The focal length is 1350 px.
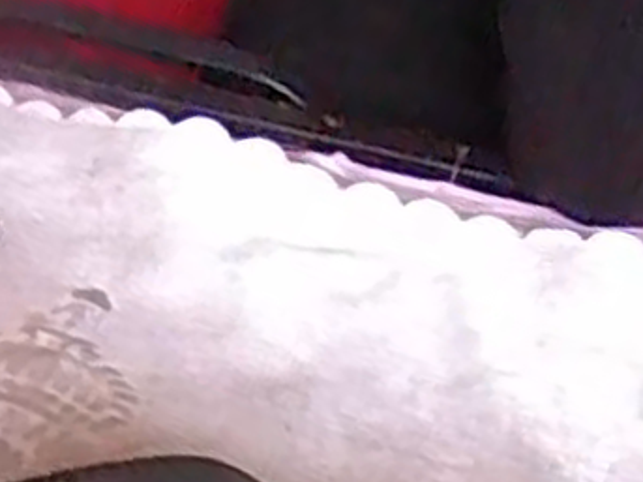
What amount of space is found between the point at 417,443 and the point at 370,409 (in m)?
0.031

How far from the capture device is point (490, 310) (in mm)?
756

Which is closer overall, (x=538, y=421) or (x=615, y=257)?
(x=538, y=421)

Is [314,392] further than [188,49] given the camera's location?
No

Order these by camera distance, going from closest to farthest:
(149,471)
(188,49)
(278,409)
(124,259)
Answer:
(149,471)
(278,409)
(124,259)
(188,49)

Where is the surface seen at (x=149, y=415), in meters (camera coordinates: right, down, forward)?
(-0.085, 0.086, 0.665)

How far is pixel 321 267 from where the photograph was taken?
767 mm

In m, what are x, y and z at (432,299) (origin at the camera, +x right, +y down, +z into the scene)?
(0.061, 0.032, 0.760)

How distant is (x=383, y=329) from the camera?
0.740 m

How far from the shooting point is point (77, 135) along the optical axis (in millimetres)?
829

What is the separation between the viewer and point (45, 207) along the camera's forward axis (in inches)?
30.99

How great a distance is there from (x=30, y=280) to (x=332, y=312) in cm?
16.7

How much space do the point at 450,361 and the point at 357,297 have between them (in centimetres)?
6.5

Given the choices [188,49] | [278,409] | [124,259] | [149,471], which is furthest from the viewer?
[188,49]

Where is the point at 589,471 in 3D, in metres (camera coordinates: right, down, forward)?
(0.130, 0.112, 0.670)

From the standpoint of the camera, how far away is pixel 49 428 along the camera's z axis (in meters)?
0.650

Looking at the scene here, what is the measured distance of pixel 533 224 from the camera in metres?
0.828

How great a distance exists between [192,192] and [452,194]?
171mm

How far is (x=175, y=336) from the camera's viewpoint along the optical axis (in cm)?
72.0

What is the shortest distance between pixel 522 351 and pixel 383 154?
22.8cm

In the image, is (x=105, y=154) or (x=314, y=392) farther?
(x=105, y=154)

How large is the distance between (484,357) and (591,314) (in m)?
0.072

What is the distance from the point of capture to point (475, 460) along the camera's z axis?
2.197 ft
